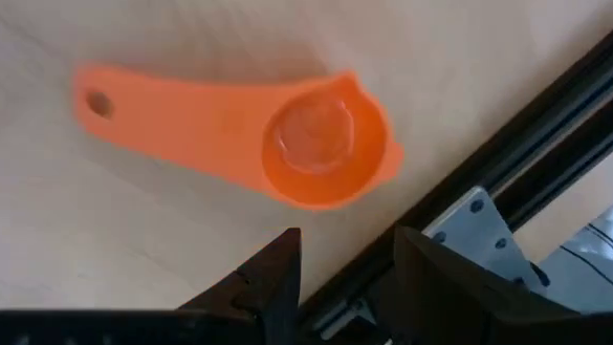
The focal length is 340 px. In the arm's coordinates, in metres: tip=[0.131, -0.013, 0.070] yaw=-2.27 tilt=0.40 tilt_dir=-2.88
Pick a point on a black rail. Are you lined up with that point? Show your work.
Black rail: pixel (543, 172)
Where the gripper would land: (288, 145)
Offset right in the image ≈ 0.180 m
Offset up in the image ≈ -0.046 m
Image right, in the arm's axes = (cos(yaw), sin(yaw)) = (cos(-2.27), sin(-2.27)) = (-0.644, -0.765)
Image up, in the arm's axes = (-sin(yaw), cos(yaw)) = (0.765, -0.644)
Move = offset right · image right + offset up · image up = 0.180 · (-0.644, -0.765) + (-0.046) · (0.765, -0.644) = (-0.151, -0.108) m
New position = tip + move = (0.131, -0.013) + (-0.151, -0.108) = (-0.020, -0.121) m
Distance to move = √((-0.151)² + (-0.108)²) = 0.186 m
Lined up (within 0.02 m)? 0.186 ≥ 0.02, so no
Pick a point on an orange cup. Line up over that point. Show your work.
Orange cup: pixel (290, 138)
Where the gripper would land: (288, 145)
Offset right in the image ≈ 0.001 m
Offset up in the image ≈ 0.003 m
Image right, in the arm's axes = (cos(yaw), sin(yaw)) = (cos(-2.27), sin(-2.27)) = (-0.644, -0.765)
Image up, in the arm's axes = (-sin(yaw), cos(yaw)) = (0.765, -0.644)
Move = offset right · image right + offset up · image up = 0.001 · (-0.644, -0.765) + 0.003 · (0.765, -0.644) = (0.002, -0.003) m
New position = tip + move = (0.131, -0.013) + (0.002, -0.003) = (0.133, -0.016) m
Distance to move = √(0.002² + (-0.003)²) = 0.004 m
Lined up before moving (within 0.02 m)? 0.004 < 0.02, so yes
